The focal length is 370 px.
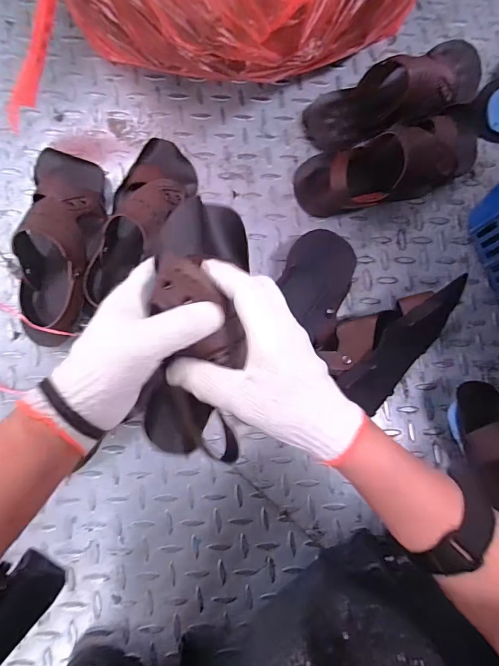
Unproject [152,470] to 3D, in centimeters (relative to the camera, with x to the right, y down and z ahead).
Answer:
(-12.7, 18.0, 48.3)

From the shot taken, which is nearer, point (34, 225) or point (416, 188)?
point (34, 225)

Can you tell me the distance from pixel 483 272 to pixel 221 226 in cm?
43.3

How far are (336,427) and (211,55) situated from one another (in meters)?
0.465

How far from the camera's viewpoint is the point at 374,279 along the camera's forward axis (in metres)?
0.539

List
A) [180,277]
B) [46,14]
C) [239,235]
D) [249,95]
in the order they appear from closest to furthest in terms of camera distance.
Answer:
[180,277], [239,235], [46,14], [249,95]

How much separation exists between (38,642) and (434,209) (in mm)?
786

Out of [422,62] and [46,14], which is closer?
[46,14]

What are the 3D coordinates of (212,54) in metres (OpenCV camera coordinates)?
(-0.045, -0.340, 0.450)

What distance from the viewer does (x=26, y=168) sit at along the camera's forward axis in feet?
1.722

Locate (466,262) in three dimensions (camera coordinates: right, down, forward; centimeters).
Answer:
(32.4, -10.6, 55.0)

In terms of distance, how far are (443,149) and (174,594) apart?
2.279 feet

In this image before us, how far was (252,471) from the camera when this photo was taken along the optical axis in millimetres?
489

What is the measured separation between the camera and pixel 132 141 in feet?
1.767

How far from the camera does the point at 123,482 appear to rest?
47.7 centimetres

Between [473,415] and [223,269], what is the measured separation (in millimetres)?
445

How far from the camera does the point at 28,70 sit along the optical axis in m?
0.448

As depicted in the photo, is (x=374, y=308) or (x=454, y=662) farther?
(x=374, y=308)

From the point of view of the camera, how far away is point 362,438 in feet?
0.827

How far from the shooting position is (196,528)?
0.474 meters

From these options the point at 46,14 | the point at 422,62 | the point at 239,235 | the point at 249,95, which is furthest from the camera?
the point at 249,95

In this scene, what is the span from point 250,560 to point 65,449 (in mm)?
348

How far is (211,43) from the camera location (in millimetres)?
431
